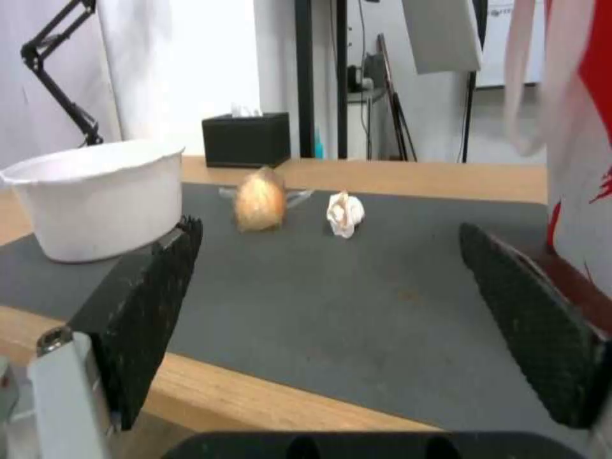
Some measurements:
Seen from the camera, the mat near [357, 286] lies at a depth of 13.4 in.
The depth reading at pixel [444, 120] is 110.7 in.
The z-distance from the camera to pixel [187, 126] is 39.2 in.
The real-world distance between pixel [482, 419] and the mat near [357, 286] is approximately 6.1 in.
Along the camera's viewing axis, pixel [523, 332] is 3.6 in out.
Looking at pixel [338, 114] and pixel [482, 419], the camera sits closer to pixel [482, 419].
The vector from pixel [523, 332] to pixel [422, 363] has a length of 6.8 in.
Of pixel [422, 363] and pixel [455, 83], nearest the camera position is pixel [422, 363].
